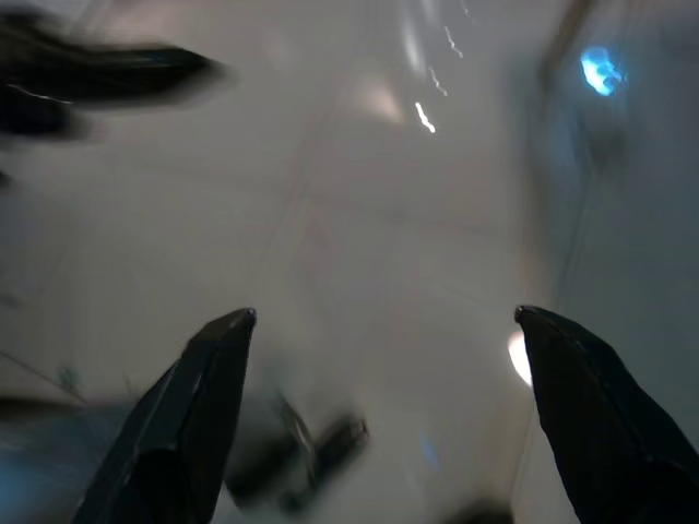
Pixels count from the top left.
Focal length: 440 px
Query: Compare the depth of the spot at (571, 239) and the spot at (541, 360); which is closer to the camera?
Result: The spot at (541, 360).
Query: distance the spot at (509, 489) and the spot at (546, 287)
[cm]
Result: 35.0 centimeters.
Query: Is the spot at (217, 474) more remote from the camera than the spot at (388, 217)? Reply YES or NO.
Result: NO.
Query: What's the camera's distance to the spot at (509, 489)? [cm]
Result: 64.5 centimeters.
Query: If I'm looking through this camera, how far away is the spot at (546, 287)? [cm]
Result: 80.0 centimeters.
